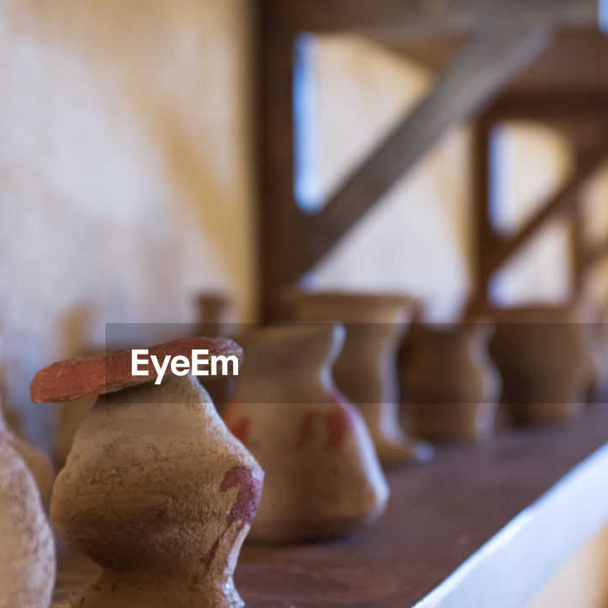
(1) From end to end, how long is the terracotta shard lid? Report lengths in centimeters. A rough figure will do. Leave out the unit.
Solution: 7
(2) how far between the wooden beam at (x=424, y=127) and the terracotta shard lid at (x=116, y=371)
Report lengths in centimeters. A rough figure will do. Leave out the unit.
Solution: 65
(3) Which of the wooden beam at (x=424, y=127) or the clay pot at (x=152, y=490) is the shorter distance from the camera?
Solution: clay pot
